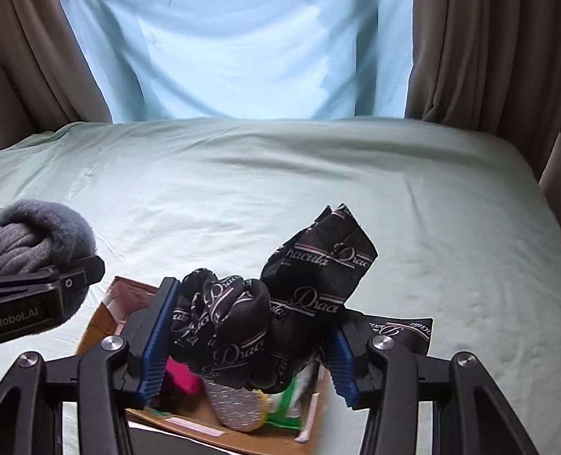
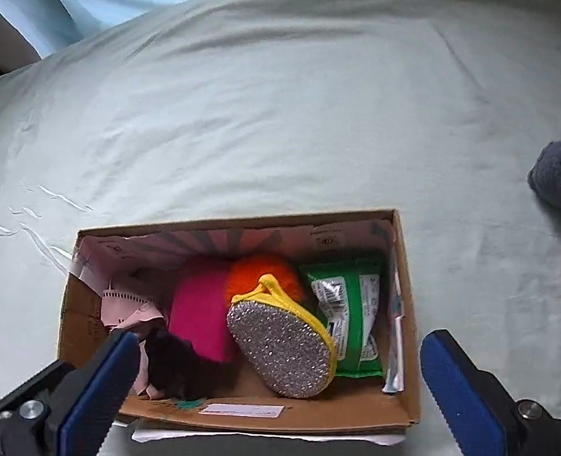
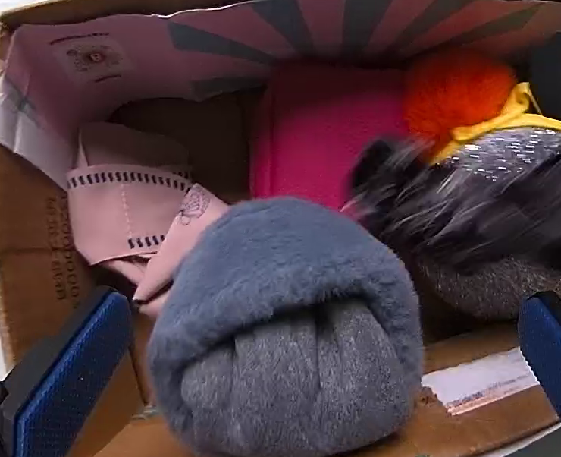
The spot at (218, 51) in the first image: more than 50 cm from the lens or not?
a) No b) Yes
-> b
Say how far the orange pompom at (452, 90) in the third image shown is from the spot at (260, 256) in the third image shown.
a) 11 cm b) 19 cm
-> a
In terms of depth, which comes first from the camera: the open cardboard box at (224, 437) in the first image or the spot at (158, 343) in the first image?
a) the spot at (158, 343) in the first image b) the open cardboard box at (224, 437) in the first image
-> a
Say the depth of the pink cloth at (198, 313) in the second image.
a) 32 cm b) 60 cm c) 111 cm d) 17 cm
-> a
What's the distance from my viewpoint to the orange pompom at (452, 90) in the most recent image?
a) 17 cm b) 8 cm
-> a
